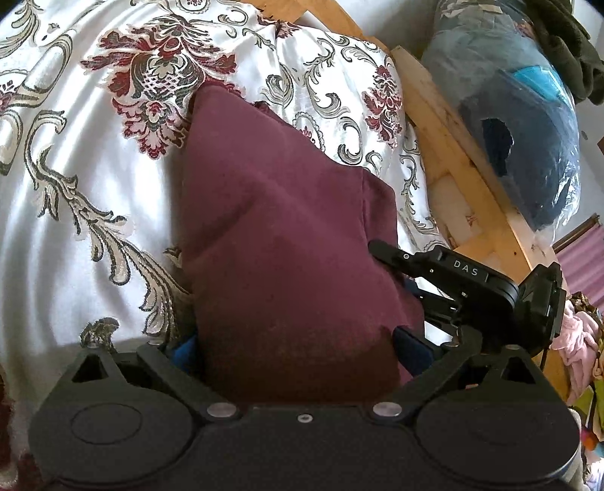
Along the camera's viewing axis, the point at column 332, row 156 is 13.9 in out.
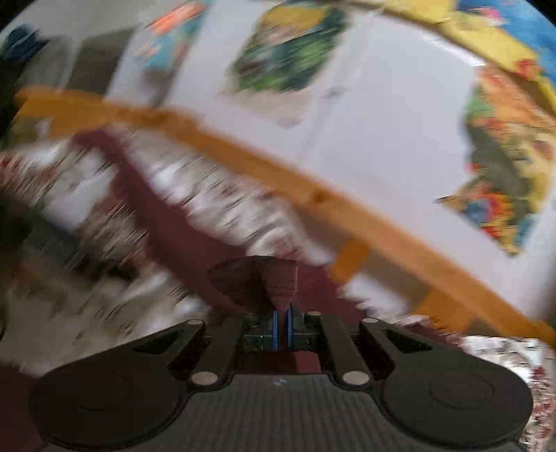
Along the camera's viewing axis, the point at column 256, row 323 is 4.0 in out.
